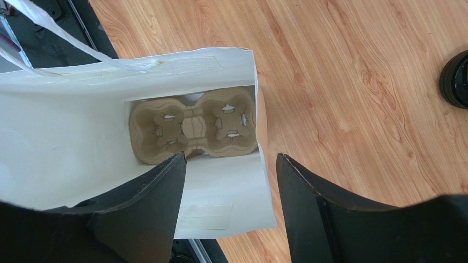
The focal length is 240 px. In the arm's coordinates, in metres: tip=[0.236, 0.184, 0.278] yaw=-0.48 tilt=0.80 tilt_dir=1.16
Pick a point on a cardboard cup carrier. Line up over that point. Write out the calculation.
Cardboard cup carrier: pixel (192, 129)
Going straight down, the gripper lands at: (242, 129)
Offset right in the image ≈ -0.081 m
Offset up in the image ≈ 0.000 m
Image right, in the arm's axes = (cos(yaw), sin(yaw)) = (cos(-0.48), sin(-0.48)) = (0.887, -0.462)
Image up, in the arm's axes = (-sin(yaw), cos(yaw)) = (0.462, 0.887)
Move = offset right * image right + offset up * image up = -0.081 * (0.887, -0.462) + 0.000 * (0.462, 0.887) = (-0.072, 0.037) m
Goal = tip + move = (0.236, 0.184) + (-0.072, 0.037) = (0.164, 0.221) m
Length of the move = sqrt((-0.072)^2 + 0.037^2) = 0.081 m
Lined up already (within 0.02 m)? 0.081 >= 0.02, so no
